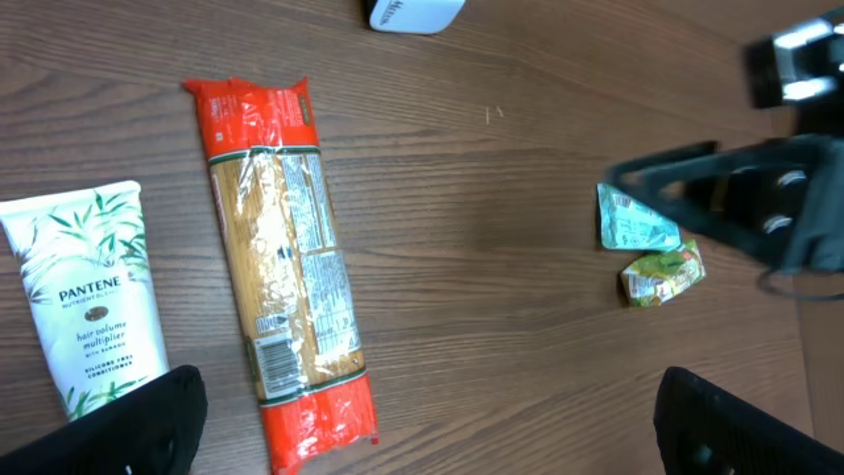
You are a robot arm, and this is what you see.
Can you tell whether the green tea packet at column 661, row 275 is broader than 4cm?
[1] Yes
[2] No
Answer:
[1]
